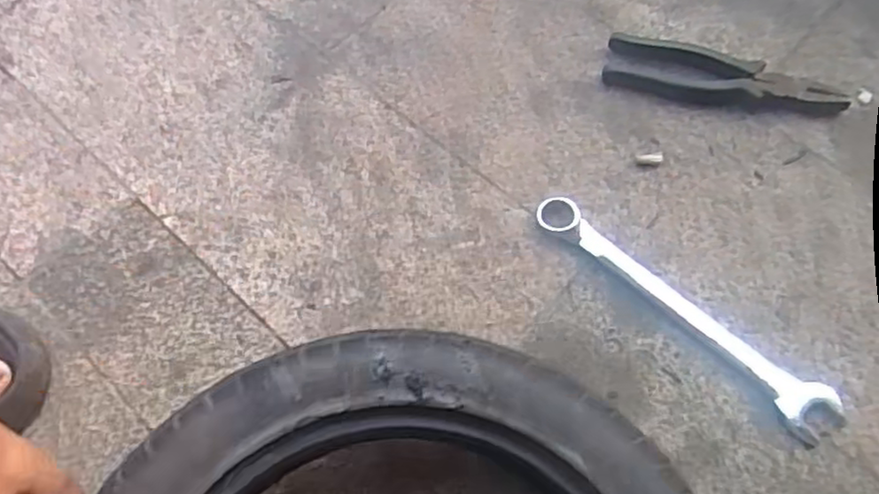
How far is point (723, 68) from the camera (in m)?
0.590
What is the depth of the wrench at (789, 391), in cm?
50.8
